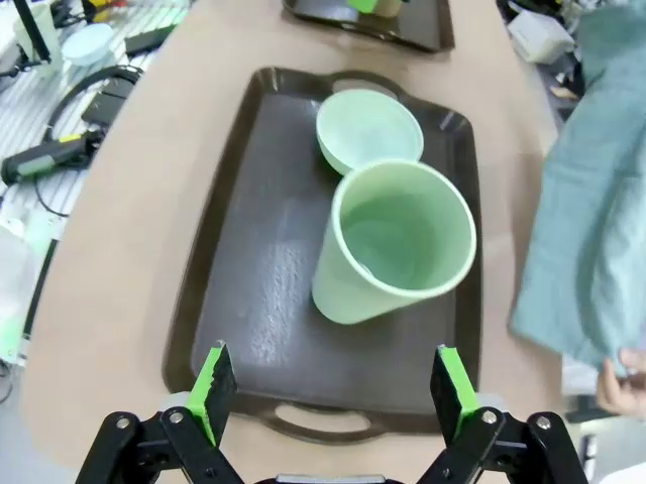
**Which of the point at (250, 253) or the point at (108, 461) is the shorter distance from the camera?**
the point at (108, 461)

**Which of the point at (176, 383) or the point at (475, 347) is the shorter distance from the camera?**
the point at (176, 383)

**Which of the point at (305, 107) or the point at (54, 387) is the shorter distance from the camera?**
the point at (54, 387)

